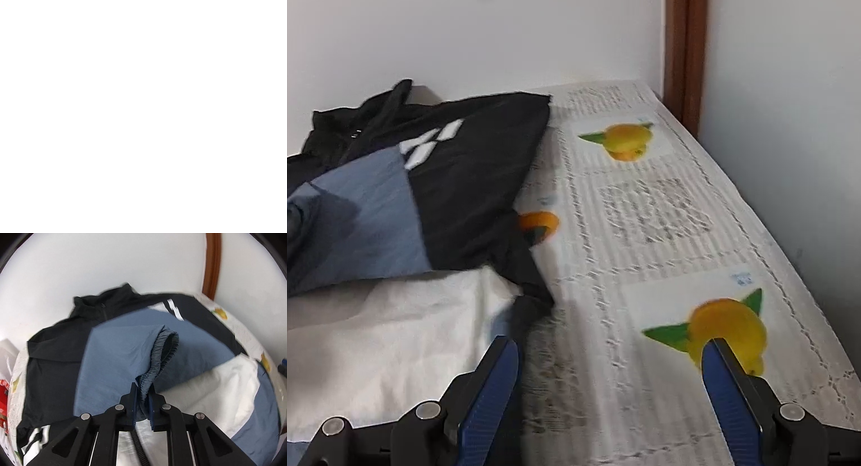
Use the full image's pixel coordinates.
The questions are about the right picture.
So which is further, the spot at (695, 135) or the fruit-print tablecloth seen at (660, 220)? spot at (695, 135)
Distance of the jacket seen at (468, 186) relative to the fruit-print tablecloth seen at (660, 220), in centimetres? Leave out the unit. 15.5
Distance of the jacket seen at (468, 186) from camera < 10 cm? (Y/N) N.
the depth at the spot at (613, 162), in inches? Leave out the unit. 13.0
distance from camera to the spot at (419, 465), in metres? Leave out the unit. 0.061
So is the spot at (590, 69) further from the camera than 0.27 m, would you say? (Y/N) Y.
